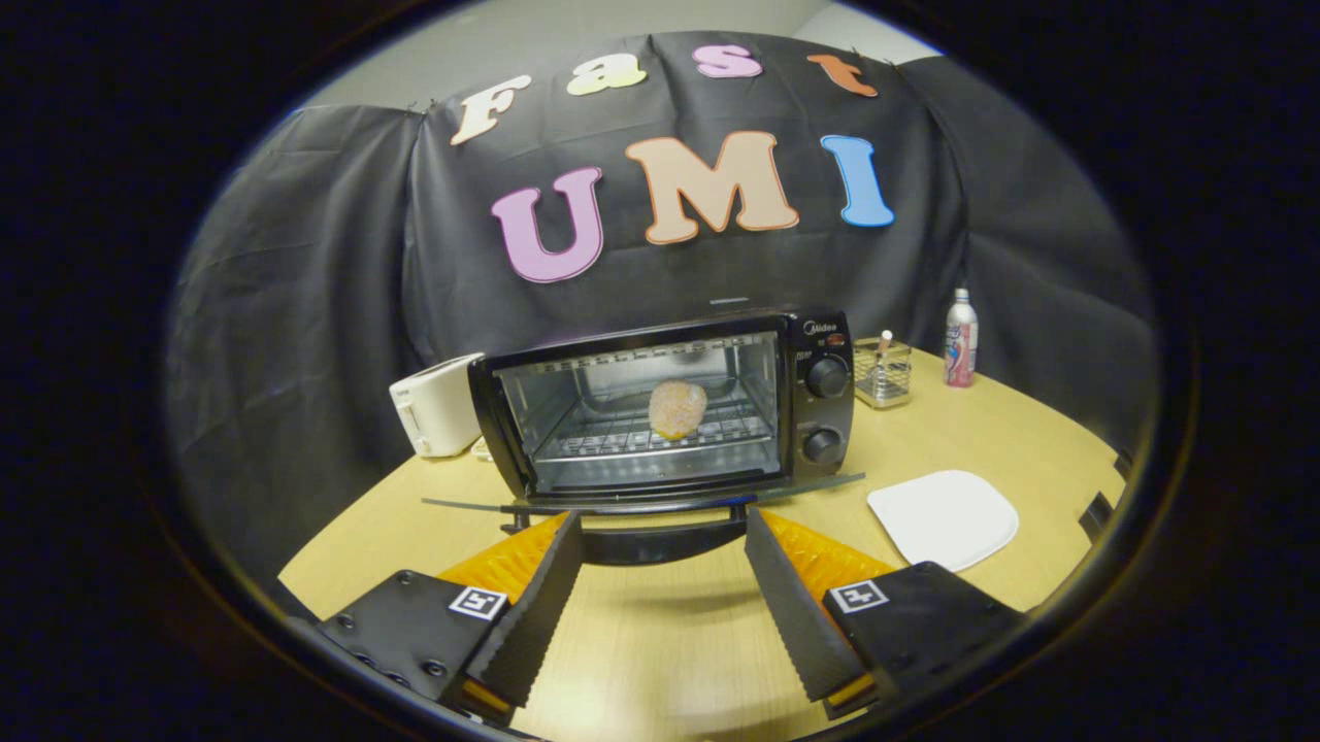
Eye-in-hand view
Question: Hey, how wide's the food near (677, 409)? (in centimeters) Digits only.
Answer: 5.5

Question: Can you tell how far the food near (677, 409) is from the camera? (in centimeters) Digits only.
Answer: 32.1

